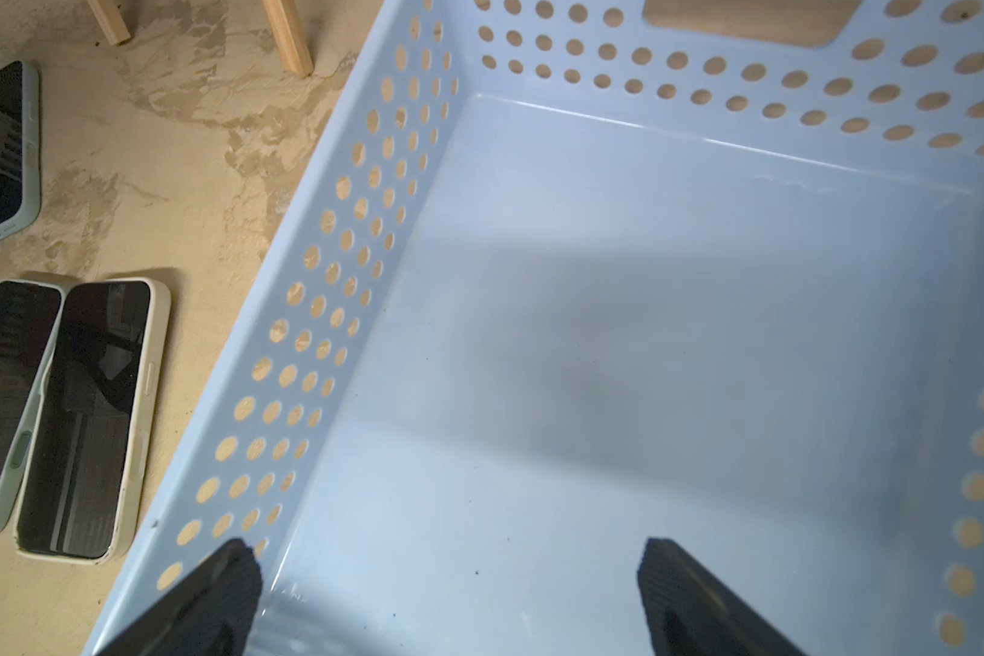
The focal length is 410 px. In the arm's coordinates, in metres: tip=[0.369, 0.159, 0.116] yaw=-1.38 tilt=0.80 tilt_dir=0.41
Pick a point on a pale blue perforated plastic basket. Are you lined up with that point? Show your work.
Pale blue perforated plastic basket: pixel (633, 300)
Spot straight below the gripper: (495, 523)
Offset right in the image ≈ 0.068 m
Offset up in the image ≈ 0.094 m
Image right, in the arm's axes = (cos(yaw), sin(yaw)) = (cos(-1.38), sin(-1.38)) = (0.190, -0.982)
Image up, in the arm's axes = (-sin(yaw), cos(yaw)) = (0.982, 0.190)
Move = offset right × image right + offset up × image up = 0.068 × (0.190, -0.982) + 0.094 × (0.982, 0.190) = (0.105, -0.049) m
Target = tip + move = (0.369, 0.159) + (0.105, -0.049) = (0.474, 0.110) m
Length of the move = √(0.105² + (-0.049)²) = 0.116 m
Lined up (within 0.02 m)? 0.116 ≥ 0.02, so no
